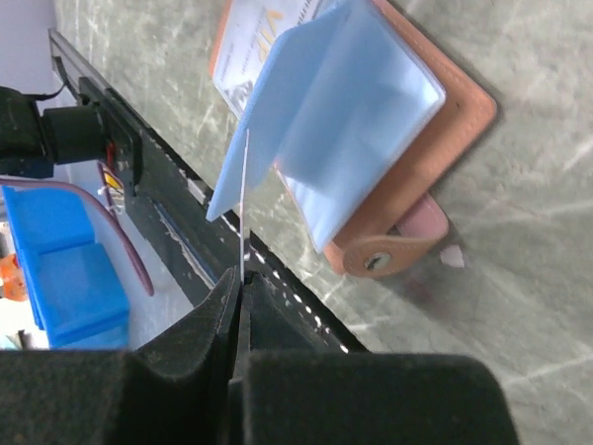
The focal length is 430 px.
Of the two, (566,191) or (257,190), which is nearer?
(566,191)

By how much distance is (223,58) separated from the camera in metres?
0.24

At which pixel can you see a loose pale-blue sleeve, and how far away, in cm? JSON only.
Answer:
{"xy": [349, 107], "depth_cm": 17.9}

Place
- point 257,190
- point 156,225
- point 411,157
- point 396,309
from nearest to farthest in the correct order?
point 411,157 → point 396,309 → point 257,190 → point 156,225

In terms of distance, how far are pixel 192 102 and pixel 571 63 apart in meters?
0.25

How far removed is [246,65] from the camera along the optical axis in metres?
0.23

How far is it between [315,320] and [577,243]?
14.4cm

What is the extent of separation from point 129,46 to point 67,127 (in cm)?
11.6

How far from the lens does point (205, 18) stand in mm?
272

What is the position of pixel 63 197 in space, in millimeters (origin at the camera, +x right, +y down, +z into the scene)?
(-387, -42, 679)

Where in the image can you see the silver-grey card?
(241, 211)

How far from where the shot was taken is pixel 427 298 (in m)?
0.18

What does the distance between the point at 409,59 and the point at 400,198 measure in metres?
0.05

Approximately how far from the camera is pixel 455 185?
16.1cm

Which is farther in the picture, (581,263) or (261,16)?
(261,16)

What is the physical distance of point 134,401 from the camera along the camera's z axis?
35 millimetres

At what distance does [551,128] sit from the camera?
132 mm

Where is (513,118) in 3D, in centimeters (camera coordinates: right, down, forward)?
(6.8, -3.3, 14.0)

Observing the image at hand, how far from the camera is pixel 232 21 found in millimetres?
230
